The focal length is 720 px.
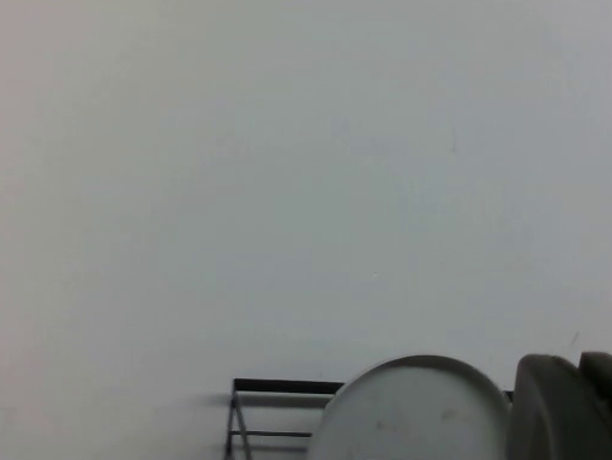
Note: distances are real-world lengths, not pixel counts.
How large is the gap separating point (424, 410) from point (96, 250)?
0.338m

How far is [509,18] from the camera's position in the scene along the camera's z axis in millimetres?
698

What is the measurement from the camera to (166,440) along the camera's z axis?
2.417ft

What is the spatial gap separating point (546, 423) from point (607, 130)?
71.3cm

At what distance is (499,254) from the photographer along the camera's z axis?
2.465ft

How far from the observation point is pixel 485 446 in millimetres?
684

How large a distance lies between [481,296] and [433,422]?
0.501ft

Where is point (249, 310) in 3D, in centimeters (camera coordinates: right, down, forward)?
(-5.7, 8.0, 71.9)

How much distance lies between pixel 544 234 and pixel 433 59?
0.217 m

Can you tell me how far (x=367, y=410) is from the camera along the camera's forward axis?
0.659 meters

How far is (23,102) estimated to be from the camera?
2.109 feet

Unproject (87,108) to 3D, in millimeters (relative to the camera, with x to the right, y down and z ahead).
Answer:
(-198, -110, 652)

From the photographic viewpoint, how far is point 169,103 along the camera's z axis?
26.07 inches

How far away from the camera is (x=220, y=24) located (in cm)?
65.5

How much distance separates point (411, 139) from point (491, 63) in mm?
106

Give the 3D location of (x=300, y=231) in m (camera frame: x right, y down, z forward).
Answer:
(-0.005, 0.001, 0.709)

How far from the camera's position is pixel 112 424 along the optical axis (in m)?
0.723

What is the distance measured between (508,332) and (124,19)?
19.49 inches
